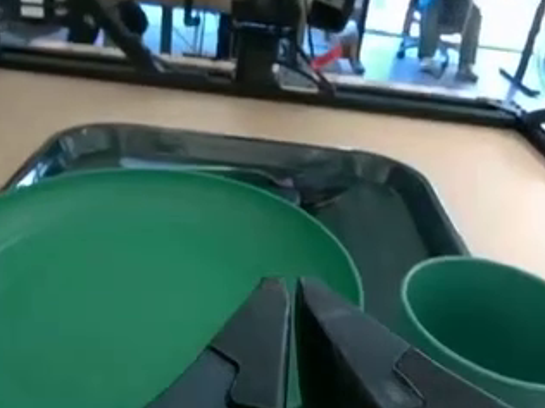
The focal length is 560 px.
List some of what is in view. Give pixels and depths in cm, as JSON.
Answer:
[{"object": "plate", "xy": [106, 293], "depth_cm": 35.3}]

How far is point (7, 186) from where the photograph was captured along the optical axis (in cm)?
42.5

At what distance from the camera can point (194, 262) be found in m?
0.40

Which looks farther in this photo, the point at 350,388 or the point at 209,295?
the point at 209,295

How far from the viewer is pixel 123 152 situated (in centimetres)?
54.9

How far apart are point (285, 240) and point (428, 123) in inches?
17.17

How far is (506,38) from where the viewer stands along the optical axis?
4841mm

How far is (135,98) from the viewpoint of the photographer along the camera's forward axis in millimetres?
706

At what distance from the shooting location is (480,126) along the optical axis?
778mm

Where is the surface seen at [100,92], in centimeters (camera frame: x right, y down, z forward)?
(-21.9, -14.3, 71.0)

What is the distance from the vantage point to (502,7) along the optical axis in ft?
15.53

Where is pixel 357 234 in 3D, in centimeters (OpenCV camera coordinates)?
(7.0, 2.6, 47.1)

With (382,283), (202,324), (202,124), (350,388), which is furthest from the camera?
(202,124)

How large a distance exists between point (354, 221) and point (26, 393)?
0.990 ft

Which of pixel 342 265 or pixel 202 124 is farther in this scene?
pixel 202 124

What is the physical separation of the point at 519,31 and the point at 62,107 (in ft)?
16.25

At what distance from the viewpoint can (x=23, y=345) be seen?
0.30 m

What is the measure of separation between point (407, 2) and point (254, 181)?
4.49 meters
